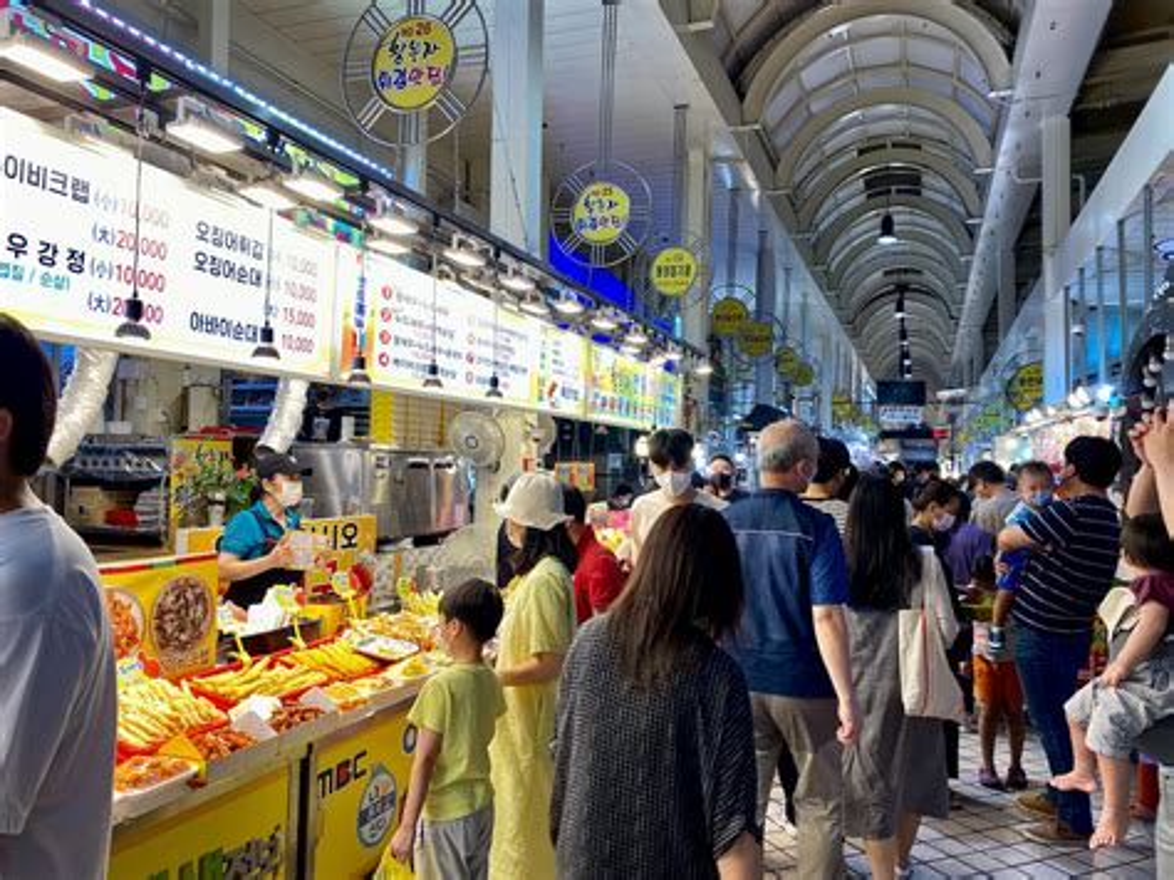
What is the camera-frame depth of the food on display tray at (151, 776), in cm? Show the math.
Edges: (115, 792), (198, 764)
Actual size across the line of sight: about 24.2 cm
Apparent size = sqrt((198 - 115)^2 + (792 - 764)^2) = 88 px
Focal length: about 890 px
Distance = focal length * actual size / apparent size = 890 * 24.2 / 88 = 244.8 cm
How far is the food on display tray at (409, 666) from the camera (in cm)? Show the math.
Edges: (389, 678), (433, 660)
Actual size across the line of sight: about 20.9 cm
Apparent size = sqrt((433 - 389)^2 + (678 - 660)^2) = 48 px
Distance = focal length * actual size / apparent size = 890 * 20.9 / 48 = 387.5 cm
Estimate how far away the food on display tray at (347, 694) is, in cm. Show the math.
Edges: (329, 698), (374, 690)
Actual size across the line of sight: about 17.8 cm
Apparent size = sqrt((374 - 329)^2 + (698 - 690)^2) = 46 px
Distance = focal length * actual size / apparent size = 890 * 17.8 / 46 = 344.4 cm
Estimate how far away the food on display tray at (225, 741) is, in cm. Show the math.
Edges: (188, 737), (254, 741)
Actual size across the line of sight: about 20.4 cm
Apparent size = sqrt((254 - 188)^2 + (741 - 737)^2) = 66 px
Distance = focal length * actual size / apparent size = 890 * 20.4 / 66 = 275.1 cm
